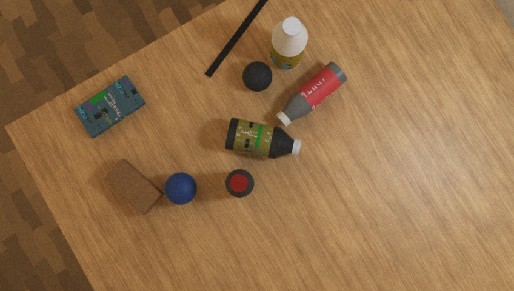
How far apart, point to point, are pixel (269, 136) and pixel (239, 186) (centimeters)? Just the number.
11.7

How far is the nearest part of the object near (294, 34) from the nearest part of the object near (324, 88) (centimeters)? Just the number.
3.7

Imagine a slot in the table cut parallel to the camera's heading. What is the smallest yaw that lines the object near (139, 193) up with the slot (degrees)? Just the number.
48

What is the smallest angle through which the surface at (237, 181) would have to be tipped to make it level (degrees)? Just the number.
0

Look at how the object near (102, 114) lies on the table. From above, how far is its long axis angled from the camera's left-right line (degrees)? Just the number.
34

